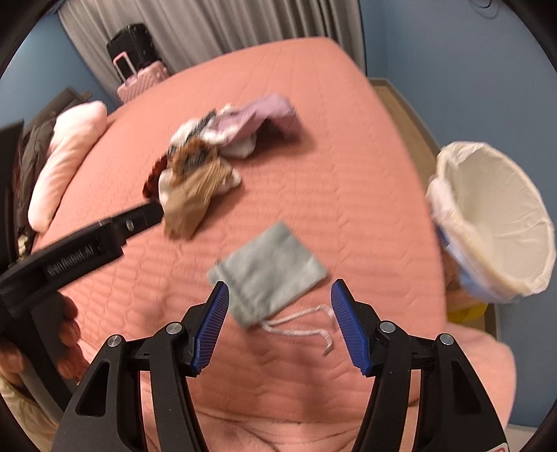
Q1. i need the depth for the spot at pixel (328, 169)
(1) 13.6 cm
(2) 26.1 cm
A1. 2

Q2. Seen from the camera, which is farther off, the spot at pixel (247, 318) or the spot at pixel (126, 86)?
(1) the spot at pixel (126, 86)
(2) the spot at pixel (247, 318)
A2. 1

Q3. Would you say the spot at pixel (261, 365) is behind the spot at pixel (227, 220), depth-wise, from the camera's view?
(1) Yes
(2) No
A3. 2

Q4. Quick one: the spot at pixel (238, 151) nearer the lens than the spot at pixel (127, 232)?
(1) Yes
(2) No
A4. 2

